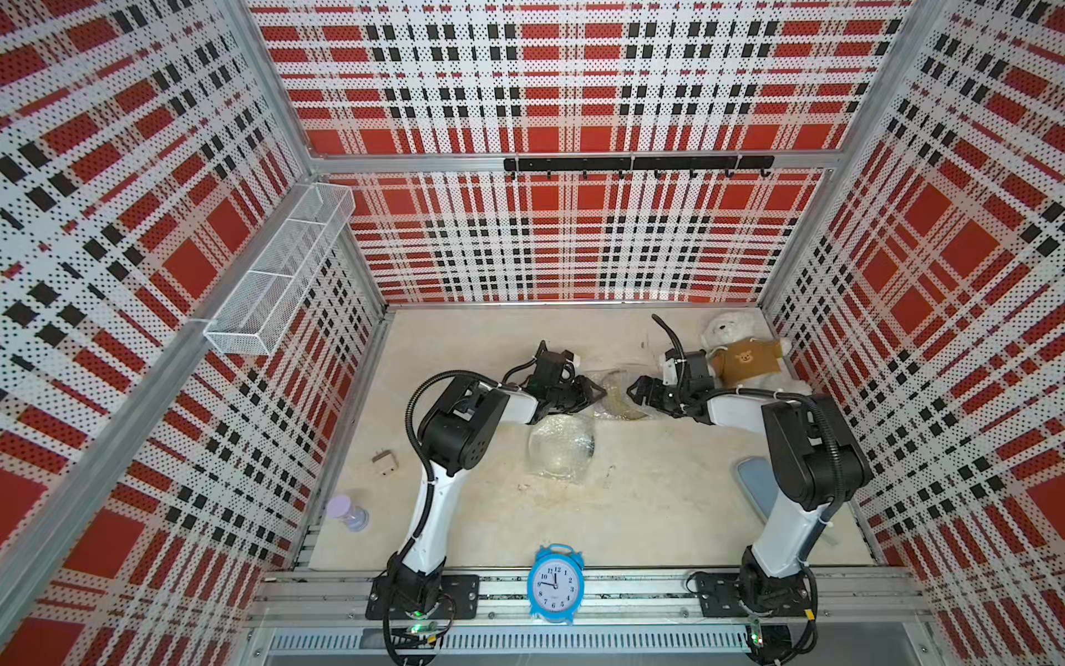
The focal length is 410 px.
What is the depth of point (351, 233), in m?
1.068
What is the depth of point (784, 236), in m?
1.096
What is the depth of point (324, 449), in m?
0.985
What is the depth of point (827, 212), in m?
0.994
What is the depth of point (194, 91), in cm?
64.5
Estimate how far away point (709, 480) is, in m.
0.896
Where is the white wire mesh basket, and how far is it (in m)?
(250, 320), 0.694 m
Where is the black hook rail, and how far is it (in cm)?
(729, 165), 90.3 cm
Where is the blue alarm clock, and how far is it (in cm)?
(556, 573), 75.2 cm
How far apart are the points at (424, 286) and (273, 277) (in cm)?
49.8
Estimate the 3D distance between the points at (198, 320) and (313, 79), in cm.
51.8
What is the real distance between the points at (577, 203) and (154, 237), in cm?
79.8
